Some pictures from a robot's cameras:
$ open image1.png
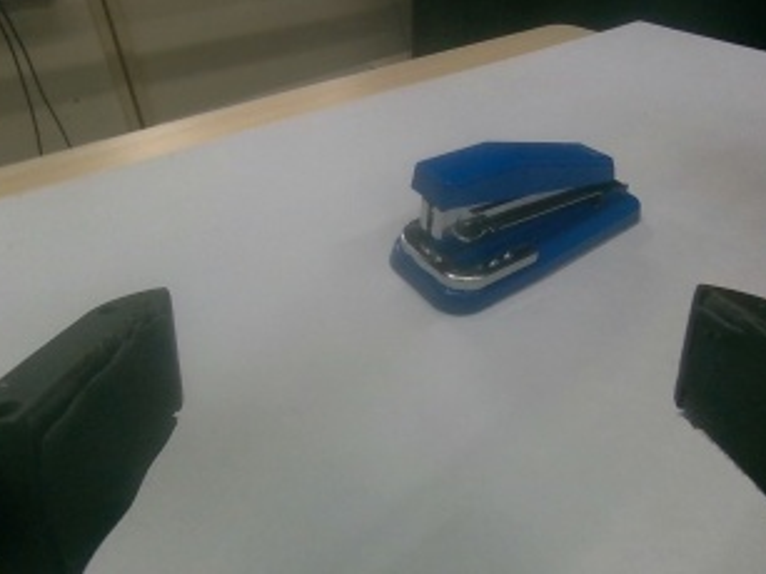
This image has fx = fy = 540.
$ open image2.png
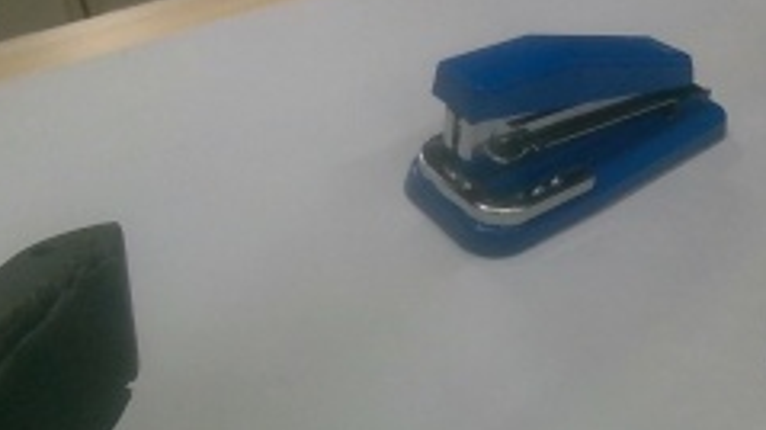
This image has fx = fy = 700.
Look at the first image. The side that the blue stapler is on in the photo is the right.
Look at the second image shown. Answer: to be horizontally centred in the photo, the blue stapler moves left.
